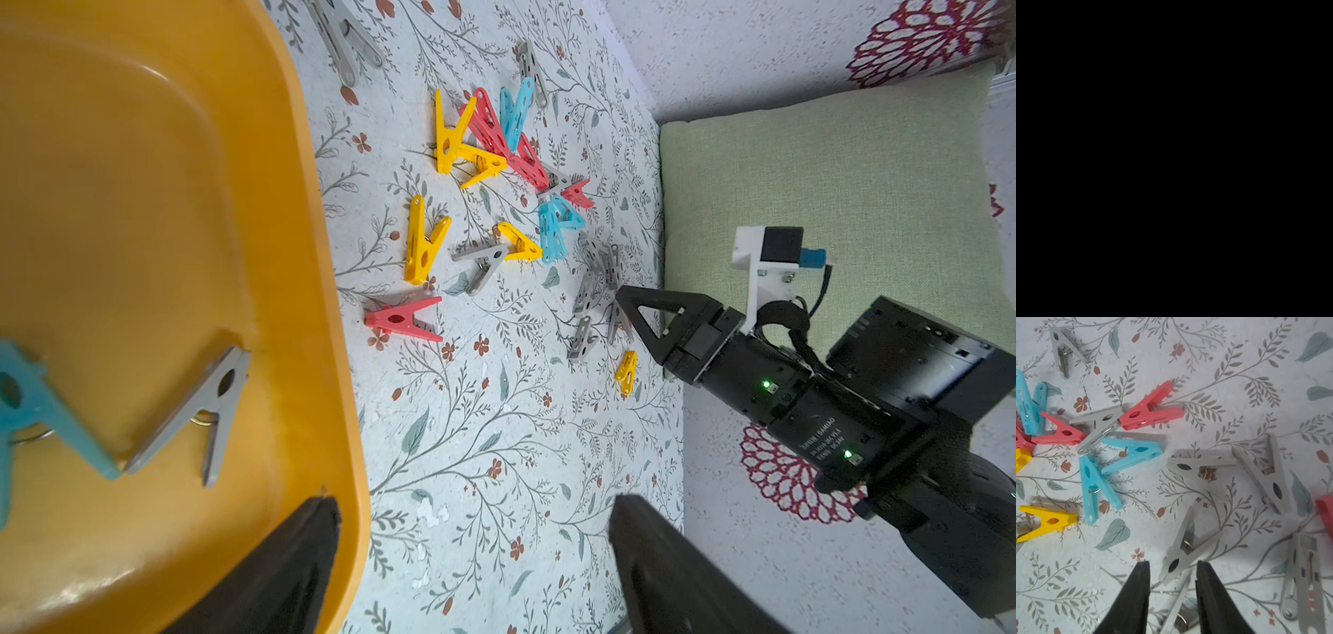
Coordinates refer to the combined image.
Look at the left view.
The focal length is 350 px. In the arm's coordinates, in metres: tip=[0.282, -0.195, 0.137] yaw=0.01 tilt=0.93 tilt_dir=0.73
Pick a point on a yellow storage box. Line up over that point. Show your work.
Yellow storage box: at (306, 219)
Going straight down, the gripper lands at: (359, 458)
Offset right in the picture ≈ -0.022 m
Offset up in the picture ≈ 0.089 m
Picture right, in the arm's axes = (cos(yaw), sin(yaw)) = (cos(0.01), sin(0.01)) = (1.000, 0.010)
Picture up, in the arm's axes = (-sin(yaw), cos(yaw)) = (-0.010, 1.000)
Move = offset right * picture right + offset up * picture up = -0.022 * (1.000, 0.010) + 0.089 * (-0.010, 1.000) = (-0.023, 0.089) m
Goal = tip + move = (0.282, -0.195) + (-0.023, 0.089) = (0.259, -0.106) m
Distance to move = sqrt((-0.023)^2 + 0.089^2) = 0.092 m
Already lined up (within 0.02 m)? 0.092 >= 0.02, so no
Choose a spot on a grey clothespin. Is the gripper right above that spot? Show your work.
Grey clothespin: at (209, 395)
Going straight down, the gripper lands at: (359, 458)
Offset right in the picture ≈ -0.043 m
Offset up in the picture ≈ 0.023 m
Picture right, in the arm's axes = (cos(yaw), sin(yaw)) = (cos(0.01), sin(0.01)) = (1.000, 0.010)
Picture up, in the arm's axes = (-sin(yaw), cos(yaw)) = (-0.010, 1.000)
Move = offset right * picture right + offset up * picture up = -0.043 * (1.000, 0.010) + 0.023 * (-0.010, 1.000) = (-0.043, 0.023) m
Goal = tip + move = (0.282, -0.195) + (-0.043, 0.023) = (0.239, -0.172) m
Distance to move = sqrt((-0.043)^2 + 0.023^2) = 0.049 m
Lined up (within 0.02 m)? 0.049 >= 0.02, so no
